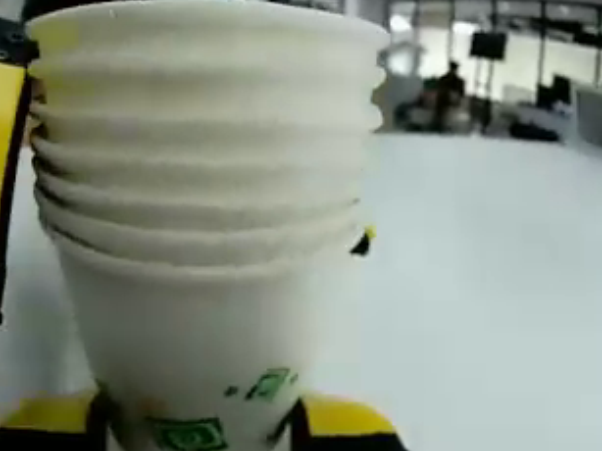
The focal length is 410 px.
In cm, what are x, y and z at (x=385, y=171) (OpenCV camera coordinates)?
(9.6, -5.9, 46.2)

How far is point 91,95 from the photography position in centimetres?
5.5

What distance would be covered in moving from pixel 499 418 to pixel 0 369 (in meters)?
0.198

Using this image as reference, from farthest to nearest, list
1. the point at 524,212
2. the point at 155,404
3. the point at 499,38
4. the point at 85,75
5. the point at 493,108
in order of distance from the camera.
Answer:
1. the point at 493,108
2. the point at 499,38
3. the point at 524,212
4. the point at 155,404
5. the point at 85,75

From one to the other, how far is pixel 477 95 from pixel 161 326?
19.366 ft

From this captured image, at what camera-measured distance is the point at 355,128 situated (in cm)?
7.1

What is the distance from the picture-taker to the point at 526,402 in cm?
15.0

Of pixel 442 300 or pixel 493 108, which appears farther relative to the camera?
pixel 493 108

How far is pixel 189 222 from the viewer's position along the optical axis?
0.060 m

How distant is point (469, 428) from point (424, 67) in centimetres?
594.8

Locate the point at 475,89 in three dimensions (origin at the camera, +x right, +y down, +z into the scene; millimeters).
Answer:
(2462, -1765, 5130)

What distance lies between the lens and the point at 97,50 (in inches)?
2.06

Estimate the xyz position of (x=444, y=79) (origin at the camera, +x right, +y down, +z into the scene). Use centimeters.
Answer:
(205.7, -192.9, 527.6)

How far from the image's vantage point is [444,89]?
208.82 inches

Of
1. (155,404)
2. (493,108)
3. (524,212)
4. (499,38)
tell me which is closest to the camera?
(155,404)

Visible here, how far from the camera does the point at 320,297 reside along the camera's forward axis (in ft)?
0.266

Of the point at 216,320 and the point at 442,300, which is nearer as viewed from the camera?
the point at 216,320

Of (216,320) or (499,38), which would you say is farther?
(499,38)

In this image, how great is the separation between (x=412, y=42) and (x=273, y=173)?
6.104m

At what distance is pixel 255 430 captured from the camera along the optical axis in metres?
0.093

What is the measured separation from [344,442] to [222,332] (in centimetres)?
4.4

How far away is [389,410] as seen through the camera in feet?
0.474

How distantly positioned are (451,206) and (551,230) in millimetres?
110
